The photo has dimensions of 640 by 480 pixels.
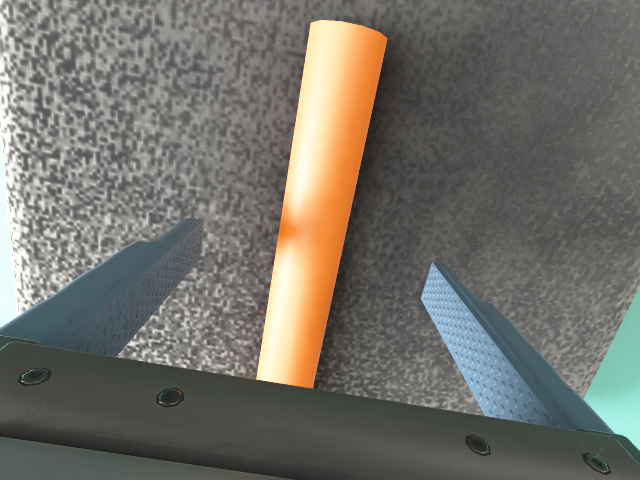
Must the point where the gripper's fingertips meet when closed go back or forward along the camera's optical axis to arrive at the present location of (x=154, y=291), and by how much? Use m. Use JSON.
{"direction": "back", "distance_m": 0.063}

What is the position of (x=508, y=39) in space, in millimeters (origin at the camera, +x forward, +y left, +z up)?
(204, -105, 112)

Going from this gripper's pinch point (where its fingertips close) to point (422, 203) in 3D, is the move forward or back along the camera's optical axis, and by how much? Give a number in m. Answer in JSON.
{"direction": "forward", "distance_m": 0.026}

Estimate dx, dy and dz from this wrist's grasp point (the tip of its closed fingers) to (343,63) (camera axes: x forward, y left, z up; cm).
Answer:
(-3.5, -1.3, 9.5)

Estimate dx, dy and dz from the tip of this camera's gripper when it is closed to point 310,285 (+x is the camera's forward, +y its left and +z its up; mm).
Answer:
(1, 3, -14)

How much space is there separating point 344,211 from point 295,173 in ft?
0.11

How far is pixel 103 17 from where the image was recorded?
0.20 meters

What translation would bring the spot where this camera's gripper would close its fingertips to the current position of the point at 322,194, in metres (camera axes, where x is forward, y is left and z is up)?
(-0.015, -0.004, 0.036)

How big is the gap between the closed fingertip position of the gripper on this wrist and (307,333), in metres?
0.05

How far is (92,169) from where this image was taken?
8.99 inches

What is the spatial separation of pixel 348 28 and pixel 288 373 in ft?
0.63

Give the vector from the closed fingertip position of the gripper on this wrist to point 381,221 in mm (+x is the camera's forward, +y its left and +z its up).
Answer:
(30, -42, 24)

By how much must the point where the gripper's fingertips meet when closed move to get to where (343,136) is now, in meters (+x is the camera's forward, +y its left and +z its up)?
(-0.024, -0.014, 0.064)

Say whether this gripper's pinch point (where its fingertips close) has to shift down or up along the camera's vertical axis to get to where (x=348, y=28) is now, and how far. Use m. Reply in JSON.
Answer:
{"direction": "up", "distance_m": 0.109}

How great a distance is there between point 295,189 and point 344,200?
0.089 feet

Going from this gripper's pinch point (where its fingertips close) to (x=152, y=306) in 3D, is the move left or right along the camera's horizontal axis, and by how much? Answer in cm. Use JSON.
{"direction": "left", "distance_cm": 6.5}

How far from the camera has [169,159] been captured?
0.23 metres

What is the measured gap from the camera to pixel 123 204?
0.23 m

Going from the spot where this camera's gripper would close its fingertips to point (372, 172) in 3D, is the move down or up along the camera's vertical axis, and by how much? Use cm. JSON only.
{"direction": "up", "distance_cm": 5.4}

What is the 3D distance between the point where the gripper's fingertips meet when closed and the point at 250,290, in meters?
0.07
